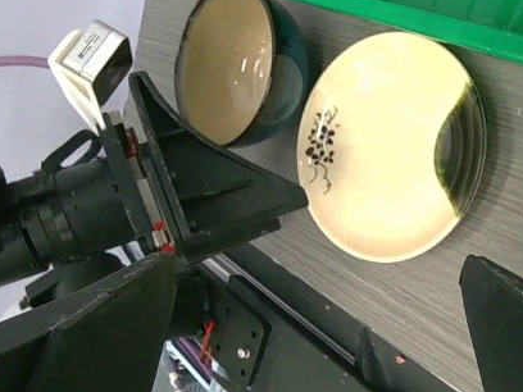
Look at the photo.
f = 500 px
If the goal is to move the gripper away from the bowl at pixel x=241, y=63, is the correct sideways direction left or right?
Right
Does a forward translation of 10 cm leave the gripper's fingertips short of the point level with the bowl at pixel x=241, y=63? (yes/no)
Yes
